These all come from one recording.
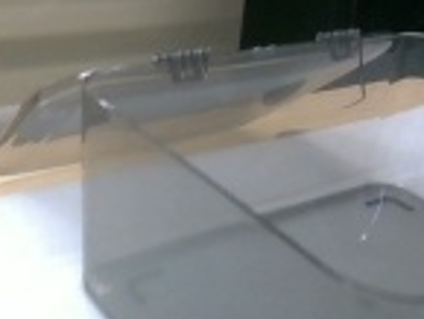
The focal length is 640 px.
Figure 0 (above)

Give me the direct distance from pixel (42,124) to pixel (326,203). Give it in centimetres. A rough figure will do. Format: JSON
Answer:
{"value_cm": 17}
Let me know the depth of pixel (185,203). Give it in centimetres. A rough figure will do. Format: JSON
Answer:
{"value_cm": 19}
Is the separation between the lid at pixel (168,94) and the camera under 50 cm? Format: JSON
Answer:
{"value": true}
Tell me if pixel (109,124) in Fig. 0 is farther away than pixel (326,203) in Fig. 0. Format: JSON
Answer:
{"value": false}
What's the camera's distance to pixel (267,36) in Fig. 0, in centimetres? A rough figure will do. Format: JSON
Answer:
{"value_cm": 150}
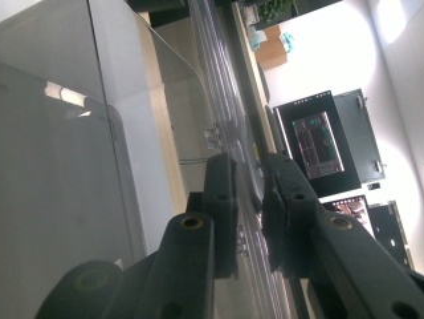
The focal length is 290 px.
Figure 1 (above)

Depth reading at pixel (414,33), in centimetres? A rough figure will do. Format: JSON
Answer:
{"value_cm": 314}
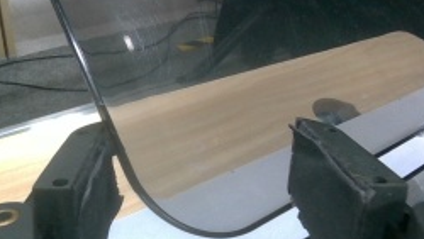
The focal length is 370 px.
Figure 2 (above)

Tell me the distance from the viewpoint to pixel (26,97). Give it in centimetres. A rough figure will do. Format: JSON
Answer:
{"value_cm": 115}
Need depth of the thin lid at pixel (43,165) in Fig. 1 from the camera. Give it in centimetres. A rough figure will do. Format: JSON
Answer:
{"value_cm": 21}
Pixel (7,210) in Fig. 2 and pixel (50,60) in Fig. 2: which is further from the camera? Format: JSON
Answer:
{"value": "pixel (50,60) in Fig. 2"}
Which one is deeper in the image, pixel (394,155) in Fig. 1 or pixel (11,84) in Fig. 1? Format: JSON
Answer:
{"value": "pixel (394,155) in Fig. 1"}
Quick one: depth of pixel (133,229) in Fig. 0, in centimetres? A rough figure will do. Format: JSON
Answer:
{"value_cm": 23}
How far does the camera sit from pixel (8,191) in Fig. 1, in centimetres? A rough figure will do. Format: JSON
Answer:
{"value_cm": 18}
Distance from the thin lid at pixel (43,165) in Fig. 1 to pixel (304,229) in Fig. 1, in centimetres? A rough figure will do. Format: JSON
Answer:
{"value_cm": 19}
